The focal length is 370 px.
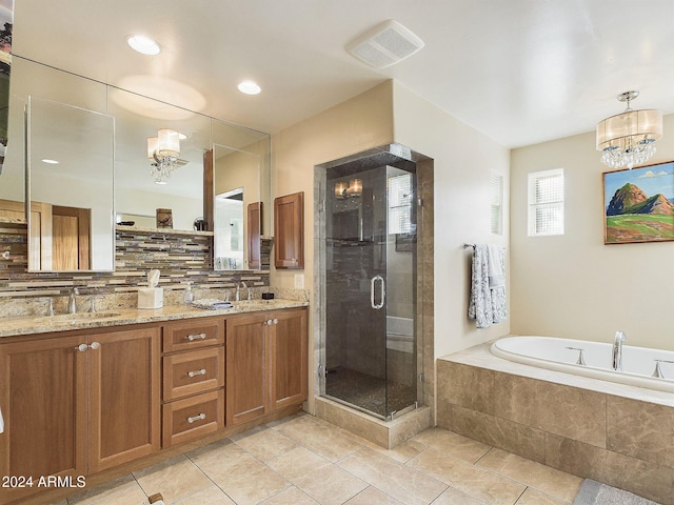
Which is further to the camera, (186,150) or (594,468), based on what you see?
(186,150)

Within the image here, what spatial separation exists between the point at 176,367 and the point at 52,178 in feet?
4.82

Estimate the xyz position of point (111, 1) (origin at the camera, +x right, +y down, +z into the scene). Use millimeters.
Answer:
(-1083, -1204, 1757)

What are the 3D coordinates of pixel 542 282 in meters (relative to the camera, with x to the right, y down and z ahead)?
(2.14, 0.31, 3.82)

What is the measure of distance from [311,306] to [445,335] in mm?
1143

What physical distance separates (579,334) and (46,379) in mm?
4195

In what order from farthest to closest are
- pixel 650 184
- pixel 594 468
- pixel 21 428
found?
1. pixel 650 184
2. pixel 594 468
3. pixel 21 428

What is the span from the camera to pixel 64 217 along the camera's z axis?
241cm

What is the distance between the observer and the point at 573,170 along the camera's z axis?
360 cm

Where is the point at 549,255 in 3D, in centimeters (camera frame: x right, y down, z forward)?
(218, 3, 377)

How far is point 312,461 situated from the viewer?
2350 mm

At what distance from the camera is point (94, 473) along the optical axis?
2.03 m

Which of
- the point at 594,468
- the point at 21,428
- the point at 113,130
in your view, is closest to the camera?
the point at 21,428

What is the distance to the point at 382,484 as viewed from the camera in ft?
6.90

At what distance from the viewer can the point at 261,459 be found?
2.38 meters

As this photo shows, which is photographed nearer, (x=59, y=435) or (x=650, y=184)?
(x=59, y=435)

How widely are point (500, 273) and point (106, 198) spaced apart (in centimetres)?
340

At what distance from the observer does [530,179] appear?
12.9 feet

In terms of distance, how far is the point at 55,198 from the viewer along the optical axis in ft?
7.84

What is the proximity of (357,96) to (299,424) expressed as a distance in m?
2.58

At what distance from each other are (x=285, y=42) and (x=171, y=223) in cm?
164

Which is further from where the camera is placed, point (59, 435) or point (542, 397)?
point (542, 397)

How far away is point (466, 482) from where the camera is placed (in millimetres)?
2133
